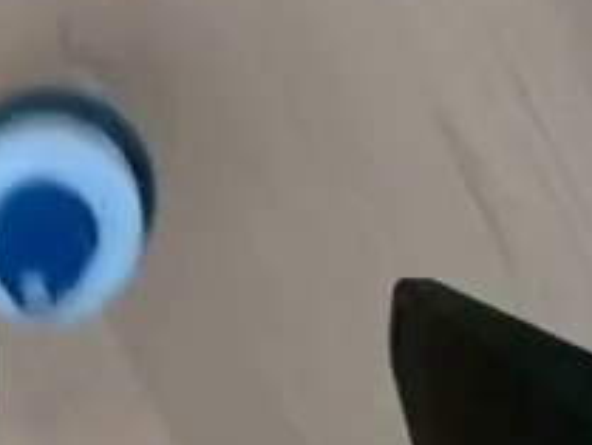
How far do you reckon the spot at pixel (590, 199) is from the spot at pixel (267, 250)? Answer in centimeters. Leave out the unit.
8.4
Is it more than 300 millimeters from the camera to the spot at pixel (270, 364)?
no
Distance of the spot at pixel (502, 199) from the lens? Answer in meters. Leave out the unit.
0.248
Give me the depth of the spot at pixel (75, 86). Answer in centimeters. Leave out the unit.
21.5
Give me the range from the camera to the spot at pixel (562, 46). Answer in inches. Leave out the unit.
9.6
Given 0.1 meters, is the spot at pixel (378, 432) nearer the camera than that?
no
